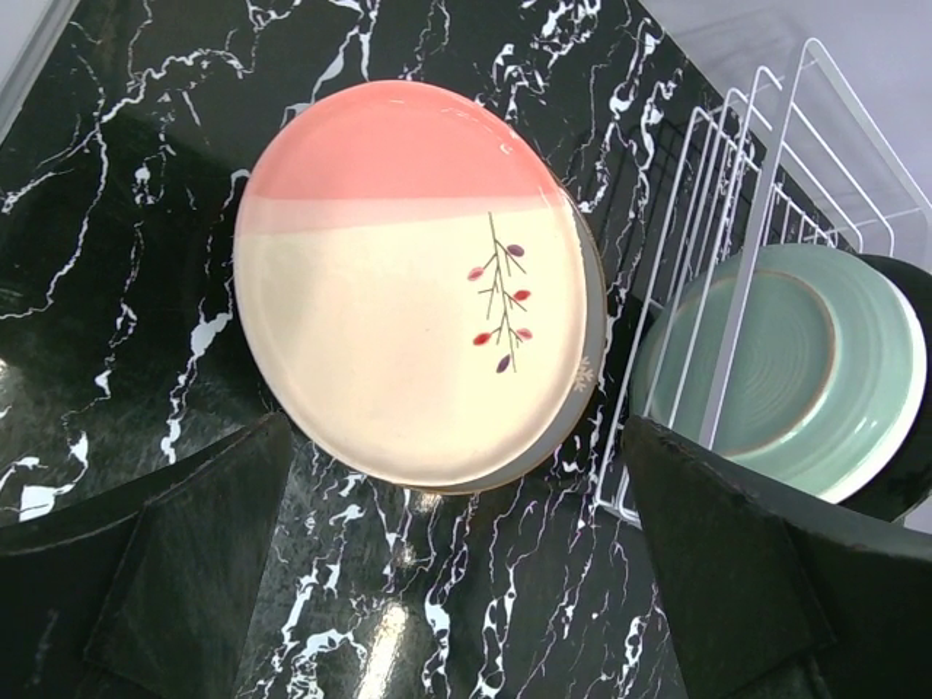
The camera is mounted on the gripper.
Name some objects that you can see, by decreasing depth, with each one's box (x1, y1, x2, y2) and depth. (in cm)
- white wire dish rack: [596, 39, 932, 526]; 55.0 cm
- gray plate: [428, 205, 607, 495]; 34.8 cm
- green plate: [631, 245, 926, 502]; 33.1 cm
- pink and cream plate: [234, 82, 606, 491]; 29.4 cm

